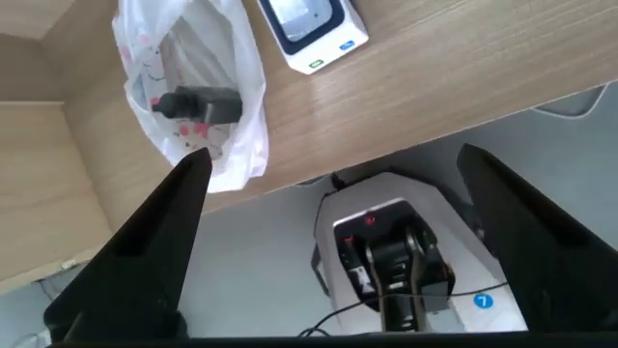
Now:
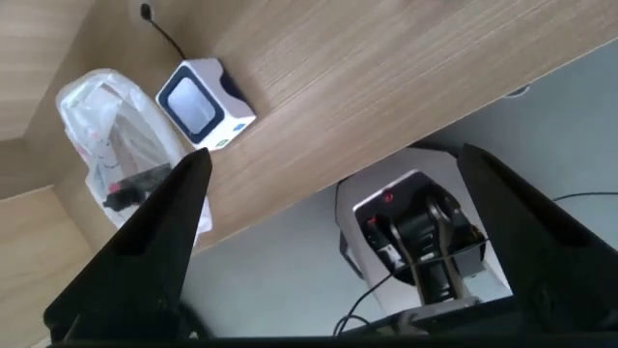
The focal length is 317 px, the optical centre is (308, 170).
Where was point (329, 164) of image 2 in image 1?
[450, 110]
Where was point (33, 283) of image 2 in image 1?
[20, 208]
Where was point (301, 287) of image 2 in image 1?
[295, 283]
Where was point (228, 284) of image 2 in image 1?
[213, 267]
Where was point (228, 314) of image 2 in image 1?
[206, 300]
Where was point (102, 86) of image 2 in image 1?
out of view
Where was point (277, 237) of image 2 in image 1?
[281, 224]
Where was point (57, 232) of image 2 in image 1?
[58, 157]
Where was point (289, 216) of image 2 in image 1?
[299, 203]
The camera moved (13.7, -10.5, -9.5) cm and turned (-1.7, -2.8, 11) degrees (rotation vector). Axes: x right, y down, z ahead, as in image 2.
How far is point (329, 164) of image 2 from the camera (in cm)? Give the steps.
In image 1: (450, 110)
Lens distortion: small
Corrected for the turn = (450, 110) rotated by (1.7, 2.8, -11) degrees = (455, 70)
Parallax in x = 455 − 329 = 126 px
Pixels from centre = 455 − 308 = 147 px
Depth = (focal length × move right − pixels from centre × move ahead) / parallax = (317 × 13.7 − 147 × (-9.5)) / 126 = (4342.9 − (-1396.5)) / 126 = 5739.4 / 126 = 45.6 cm
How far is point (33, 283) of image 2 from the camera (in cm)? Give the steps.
In image 1: (20, 208)
Lens distortion: small
Corrected for the turn = (20, 208) rotated by (1.7, 2.8, -11) degrees = (59, 247)
Parallax in y = 247 − 283 = -36 px
Pixels from centre = 247 − 170 = 77 px
Depth = (focal length × move down − pixels from centre × move ahead) / parallax = (317 × (-10.5) − 77 × (-9.5)) / (-36) = (-3328.5 − (-731.5)) / (-36) = -2597 / (-36) = 72.1 cm
